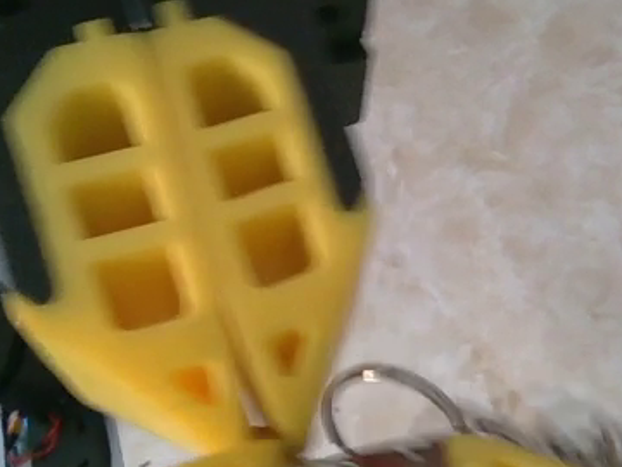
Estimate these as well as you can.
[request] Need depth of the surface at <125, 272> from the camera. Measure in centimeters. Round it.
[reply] The surface at <125, 272> sits about 9 cm away.
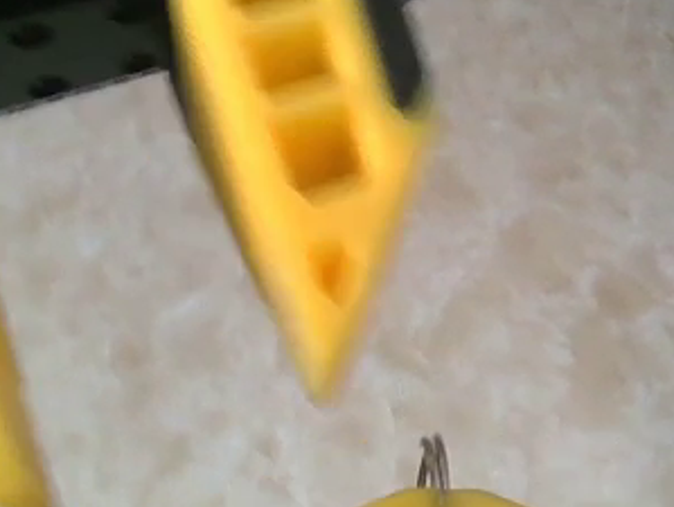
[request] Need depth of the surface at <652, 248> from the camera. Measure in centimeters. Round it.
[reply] The surface at <652, 248> sits about 58 cm away.
